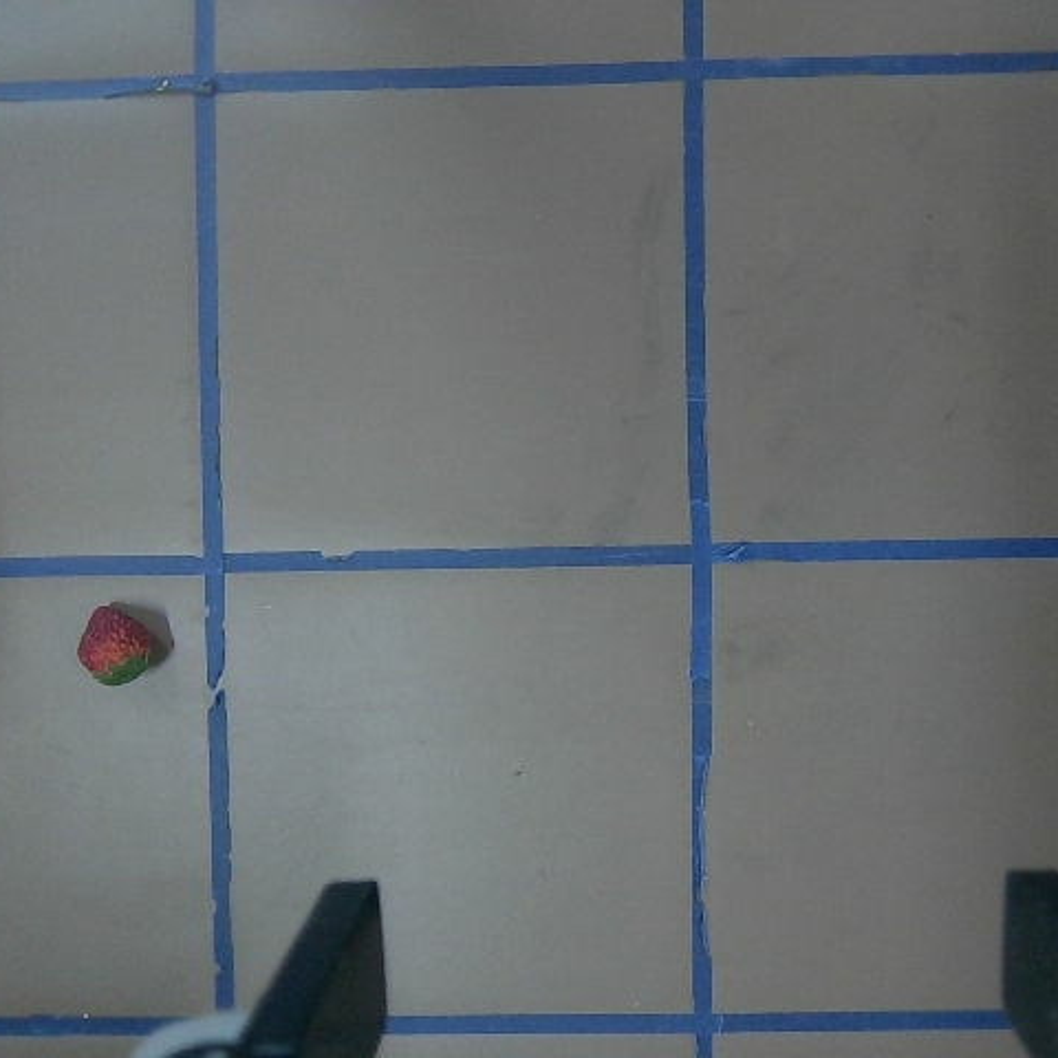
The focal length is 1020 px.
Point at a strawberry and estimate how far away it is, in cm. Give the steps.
Location: (117, 644)
Edge pixels: (85, 633), (148, 664)
Size in pixels = √((148 - 85)² + (664 - 633)²) = 70 px
Physical size ≈ 3.2 cm
Depth = focal length × physical size / size in pixels = 1020 × 3.2 / 70 = 46.6 cm
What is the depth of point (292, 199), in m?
0.505
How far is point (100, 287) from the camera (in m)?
0.507
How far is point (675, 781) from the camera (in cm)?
51.2
